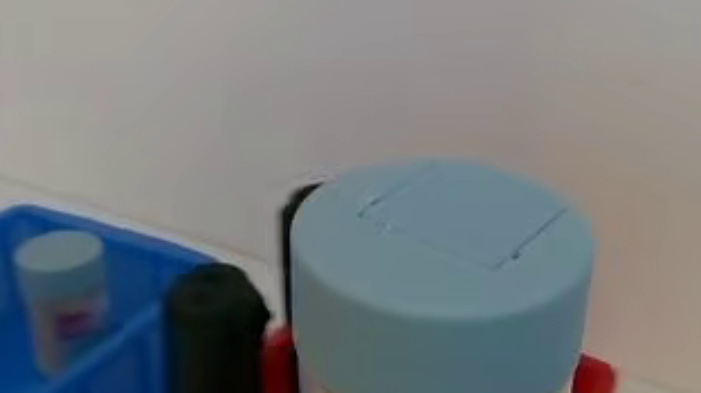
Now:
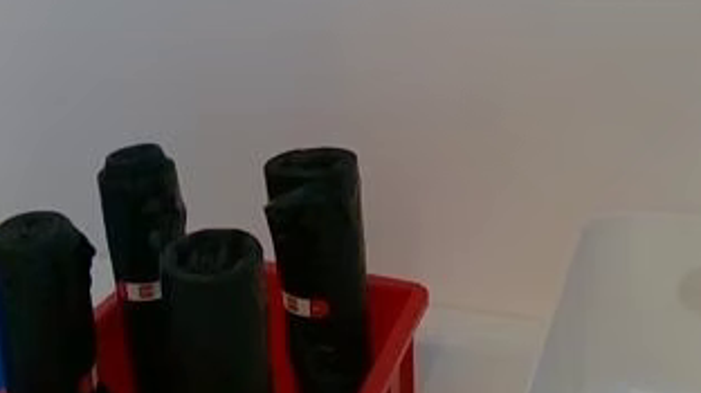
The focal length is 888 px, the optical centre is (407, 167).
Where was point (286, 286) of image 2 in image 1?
hidden
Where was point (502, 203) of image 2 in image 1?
out of view
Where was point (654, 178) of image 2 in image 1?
out of view
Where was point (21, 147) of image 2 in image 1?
[201, 144]
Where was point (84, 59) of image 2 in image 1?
[272, 65]
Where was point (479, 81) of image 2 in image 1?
[700, 142]
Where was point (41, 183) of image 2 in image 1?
[217, 182]
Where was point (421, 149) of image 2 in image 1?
[622, 206]
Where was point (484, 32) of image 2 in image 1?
out of view
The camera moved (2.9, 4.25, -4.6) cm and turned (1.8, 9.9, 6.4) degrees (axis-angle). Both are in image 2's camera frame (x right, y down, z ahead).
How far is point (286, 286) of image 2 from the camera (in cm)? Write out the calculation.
Match in image 1: hidden, so can't triangulate
Estimated depth ≈ 45.3 cm
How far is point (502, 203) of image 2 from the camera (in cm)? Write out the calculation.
Match in image 1: out of view, so can't triangulate
Estimated depth ≈ 58.6 cm
